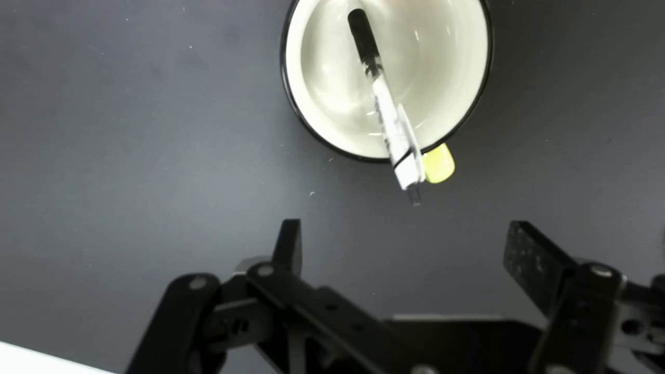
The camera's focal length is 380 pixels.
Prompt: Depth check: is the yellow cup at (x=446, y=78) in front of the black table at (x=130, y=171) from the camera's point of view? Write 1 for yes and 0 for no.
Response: 1

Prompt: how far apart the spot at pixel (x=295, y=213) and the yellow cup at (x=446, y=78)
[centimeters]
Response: 14.7 cm

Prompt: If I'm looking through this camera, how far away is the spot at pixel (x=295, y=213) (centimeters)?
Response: 28.9 cm

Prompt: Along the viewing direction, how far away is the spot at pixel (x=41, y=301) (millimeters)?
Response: 305 mm

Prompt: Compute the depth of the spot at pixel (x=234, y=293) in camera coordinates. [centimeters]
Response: 11.1 cm

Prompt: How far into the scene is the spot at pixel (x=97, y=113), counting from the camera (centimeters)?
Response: 25.5 cm

